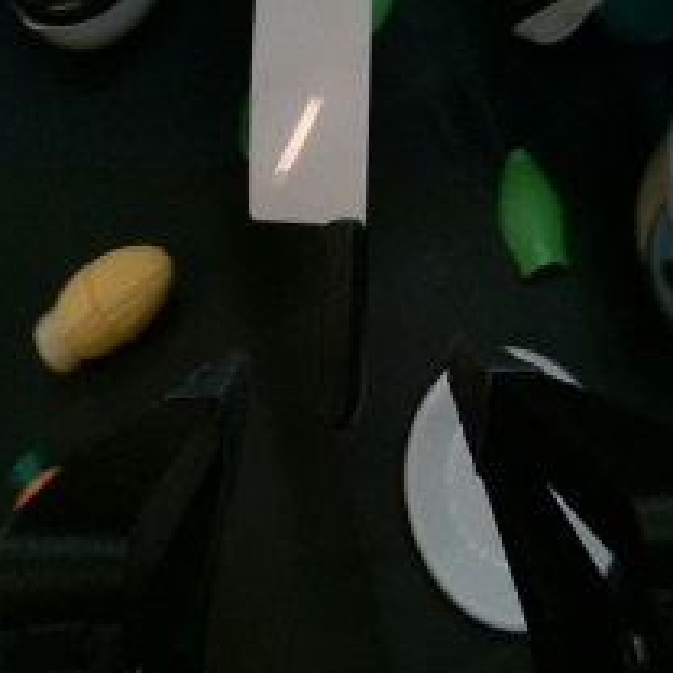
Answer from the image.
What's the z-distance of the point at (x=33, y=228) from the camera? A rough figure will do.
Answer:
34 cm
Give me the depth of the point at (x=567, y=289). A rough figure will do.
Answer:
29 cm
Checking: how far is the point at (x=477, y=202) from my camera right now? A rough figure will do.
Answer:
31 cm
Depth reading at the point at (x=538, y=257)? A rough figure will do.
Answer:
29 cm
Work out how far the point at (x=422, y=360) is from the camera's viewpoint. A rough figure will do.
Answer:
29 cm
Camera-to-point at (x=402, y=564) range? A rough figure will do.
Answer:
27 cm
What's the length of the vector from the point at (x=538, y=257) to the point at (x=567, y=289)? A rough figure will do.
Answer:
2 cm
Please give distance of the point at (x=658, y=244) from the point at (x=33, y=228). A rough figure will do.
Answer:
38 cm
